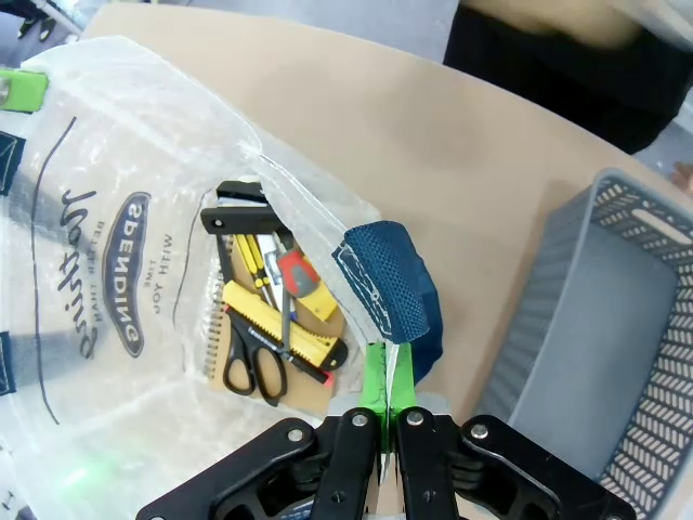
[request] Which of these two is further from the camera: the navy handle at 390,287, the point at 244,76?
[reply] point at 244,76
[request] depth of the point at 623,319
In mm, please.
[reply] 320
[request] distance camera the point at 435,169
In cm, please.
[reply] 36.9
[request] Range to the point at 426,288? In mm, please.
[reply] 129
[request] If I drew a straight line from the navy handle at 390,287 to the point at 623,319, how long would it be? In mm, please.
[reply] 325
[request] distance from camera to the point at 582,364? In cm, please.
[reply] 32.2
